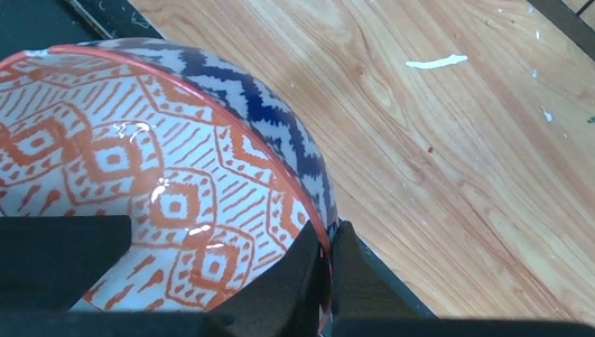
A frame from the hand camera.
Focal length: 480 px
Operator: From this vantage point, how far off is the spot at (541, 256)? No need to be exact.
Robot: 291 millimeters.
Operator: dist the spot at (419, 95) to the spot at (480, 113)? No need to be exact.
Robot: 37 millimeters.
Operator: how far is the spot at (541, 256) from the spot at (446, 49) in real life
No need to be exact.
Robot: 145 millimeters.
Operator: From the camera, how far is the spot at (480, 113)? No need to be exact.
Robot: 272 millimeters.
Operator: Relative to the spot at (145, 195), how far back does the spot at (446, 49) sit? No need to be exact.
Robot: 72 millimeters.
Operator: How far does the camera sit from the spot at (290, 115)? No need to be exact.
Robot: 130 millimeters.
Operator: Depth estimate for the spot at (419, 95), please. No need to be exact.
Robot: 277 millimeters.
